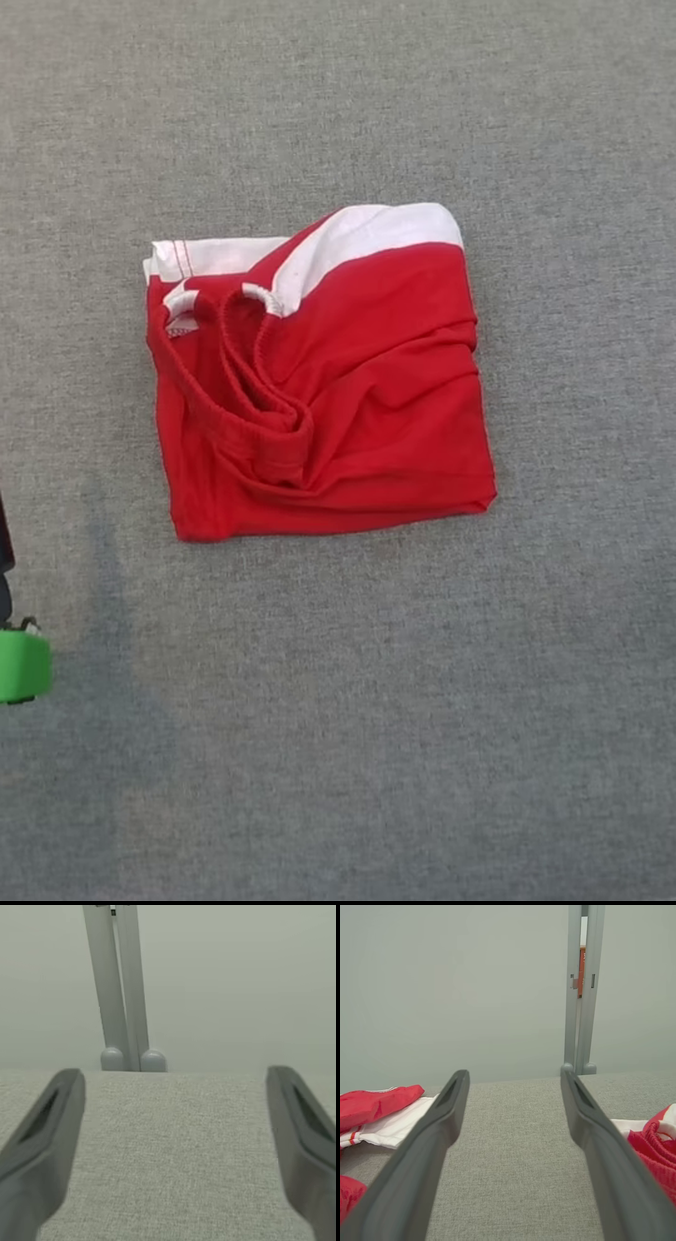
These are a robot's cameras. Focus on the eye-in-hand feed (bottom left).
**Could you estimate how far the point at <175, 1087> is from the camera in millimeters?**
402

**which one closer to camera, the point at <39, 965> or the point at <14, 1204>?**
point at <14, 1204>

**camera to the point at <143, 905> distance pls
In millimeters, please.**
618

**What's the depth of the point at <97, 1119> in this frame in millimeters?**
359

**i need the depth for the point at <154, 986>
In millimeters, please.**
676

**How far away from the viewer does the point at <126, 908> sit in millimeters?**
626

